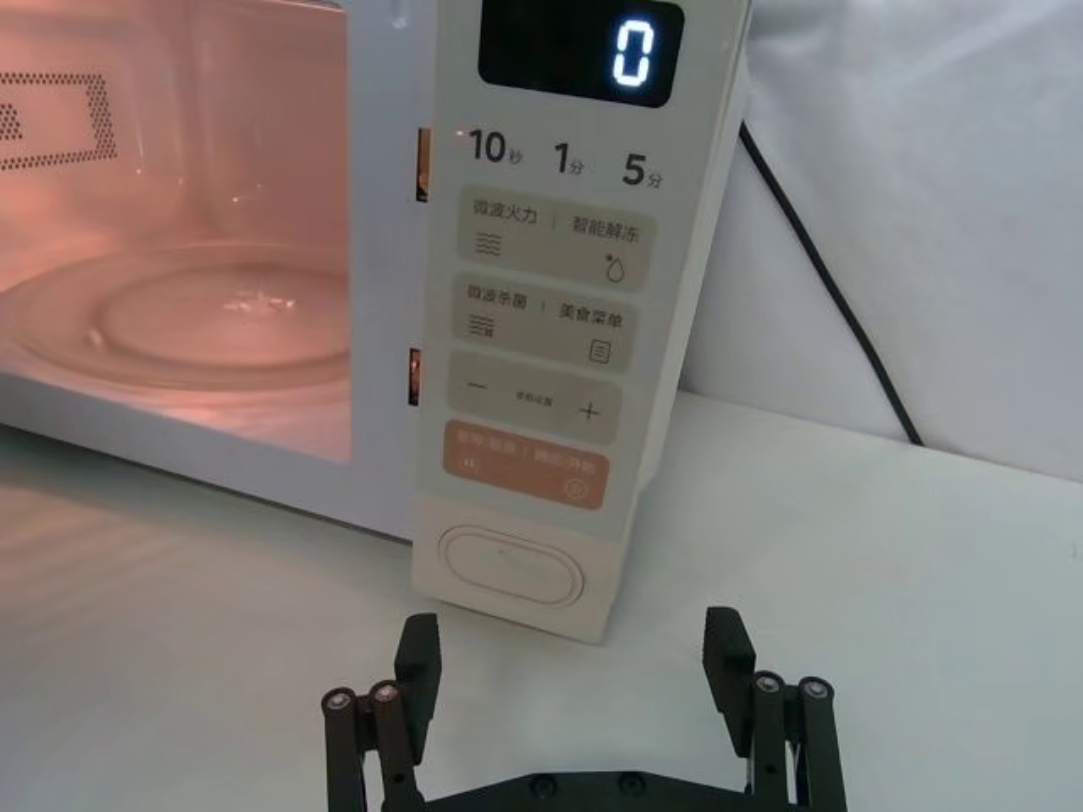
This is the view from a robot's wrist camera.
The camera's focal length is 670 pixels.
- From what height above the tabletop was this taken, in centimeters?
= 21.2
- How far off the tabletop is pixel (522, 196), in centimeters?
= 17.8
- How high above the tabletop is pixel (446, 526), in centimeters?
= 5.3
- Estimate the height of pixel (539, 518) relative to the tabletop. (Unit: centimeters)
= 6.8
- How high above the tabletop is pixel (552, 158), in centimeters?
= 19.0
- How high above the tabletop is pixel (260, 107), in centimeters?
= 16.2
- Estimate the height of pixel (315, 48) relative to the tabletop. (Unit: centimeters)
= 20.8
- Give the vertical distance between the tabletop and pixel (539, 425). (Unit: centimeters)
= 10.6
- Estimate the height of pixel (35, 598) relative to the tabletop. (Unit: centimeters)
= 0.0
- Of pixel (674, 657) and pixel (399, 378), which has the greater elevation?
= pixel (399, 378)
